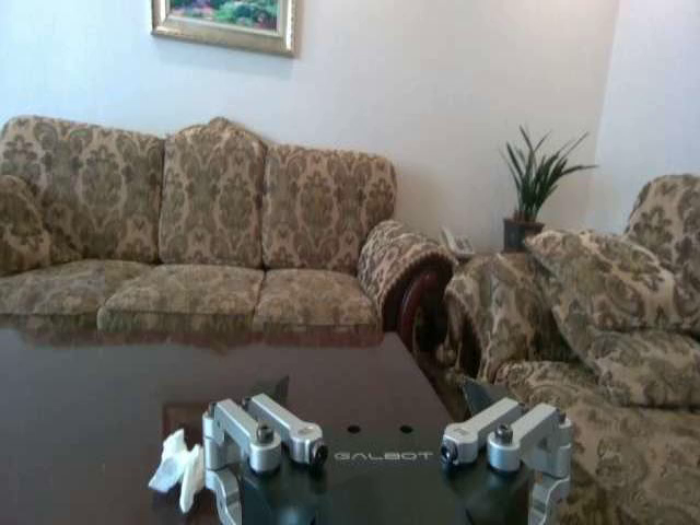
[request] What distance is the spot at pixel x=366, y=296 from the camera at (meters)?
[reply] 1.62 m.
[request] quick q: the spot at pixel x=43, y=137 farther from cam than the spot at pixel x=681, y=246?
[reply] Yes.
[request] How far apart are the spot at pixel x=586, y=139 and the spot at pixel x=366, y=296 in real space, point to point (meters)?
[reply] 2.08 m.
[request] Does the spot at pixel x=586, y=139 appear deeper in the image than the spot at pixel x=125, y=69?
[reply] Yes.
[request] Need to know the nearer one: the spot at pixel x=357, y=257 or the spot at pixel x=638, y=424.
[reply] The spot at pixel x=638, y=424.
